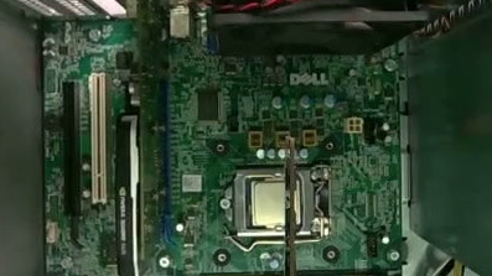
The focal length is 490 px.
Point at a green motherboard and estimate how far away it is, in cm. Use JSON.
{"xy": [208, 116], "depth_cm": 33.6}
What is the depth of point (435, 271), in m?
0.351
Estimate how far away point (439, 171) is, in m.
0.294
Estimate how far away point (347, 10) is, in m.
0.196
